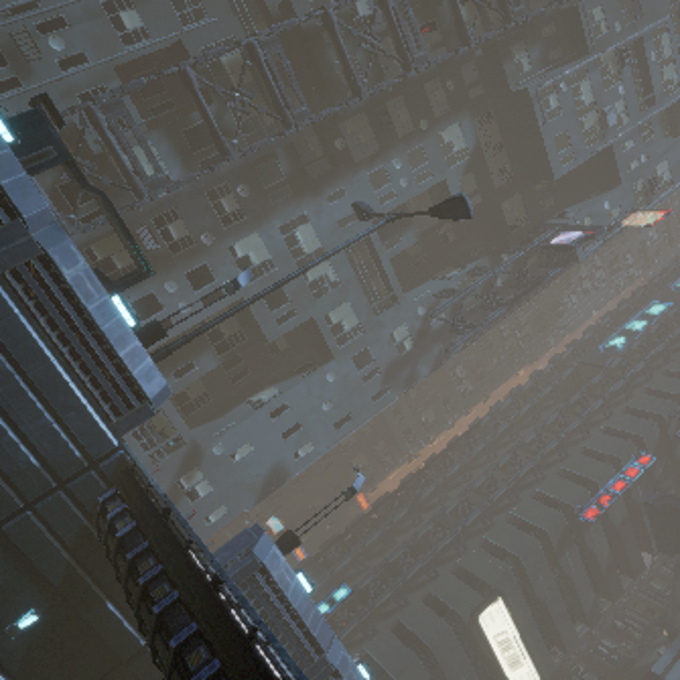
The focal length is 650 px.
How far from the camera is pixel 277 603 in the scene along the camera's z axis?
23.7 metres

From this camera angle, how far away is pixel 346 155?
37.8 m

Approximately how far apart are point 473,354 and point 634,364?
1958 centimetres

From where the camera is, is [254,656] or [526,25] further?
[526,25]

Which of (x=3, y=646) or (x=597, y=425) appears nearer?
(x=3, y=646)

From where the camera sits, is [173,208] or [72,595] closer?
[72,595]

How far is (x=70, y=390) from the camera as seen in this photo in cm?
1936

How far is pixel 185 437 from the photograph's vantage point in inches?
1410

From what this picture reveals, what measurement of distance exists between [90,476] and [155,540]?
459 cm

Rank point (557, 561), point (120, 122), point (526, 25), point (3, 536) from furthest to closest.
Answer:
point (557, 561)
point (526, 25)
point (120, 122)
point (3, 536)

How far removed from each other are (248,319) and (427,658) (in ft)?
87.7

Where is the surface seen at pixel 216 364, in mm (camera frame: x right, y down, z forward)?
(-6589, 1472, 37609)

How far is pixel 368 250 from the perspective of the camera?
40.3m

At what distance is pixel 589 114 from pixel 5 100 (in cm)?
3315

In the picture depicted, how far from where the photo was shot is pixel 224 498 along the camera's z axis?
122 ft

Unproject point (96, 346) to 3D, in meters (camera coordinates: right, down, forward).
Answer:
(-6.78, 0.25, 19.88)

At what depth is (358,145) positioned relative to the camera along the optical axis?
1502 inches

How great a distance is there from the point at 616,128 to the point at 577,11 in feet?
26.0

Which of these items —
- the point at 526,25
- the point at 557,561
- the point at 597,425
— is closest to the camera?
the point at 526,25

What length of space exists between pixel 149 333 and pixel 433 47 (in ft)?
82.5

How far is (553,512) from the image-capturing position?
155 feet

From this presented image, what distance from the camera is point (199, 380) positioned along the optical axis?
4050cm

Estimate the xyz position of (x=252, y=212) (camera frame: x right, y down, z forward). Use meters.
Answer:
(-4.31, -6.66, 35.84)
